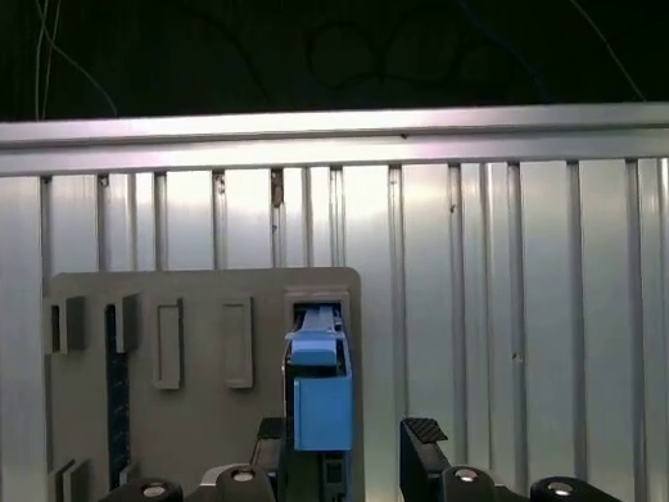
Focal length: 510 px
### For this image, determine the depth of the fixture at [200, 365]. Reply in plain English.
Estimated at 33.3 centimetres.

### distance from camera to the point at [308, 209]? Reply in plain English.
34.5 centimetres.

### In terms of distance from the camera, does the point at [613, 307] exceed the point at [521, 19]?
no

### How far away does the point at [528, 121] sit from the point where this was shot? Reply in plain English.
Roughly 34.5 centimetres.

### Along the viewing direction, how far away is the point at [543, 203]? Reply in plain English.
Looks like 34.8 centimetres.

### Work out how far the point at [376, 157] is from the camera's viewpoint. Reply in plain English.
About 34.5 centimetres.

### At what distance from the camera does the point at [456, 233] appear? Reply in plain English.
Roughly 35.0 centimetres.

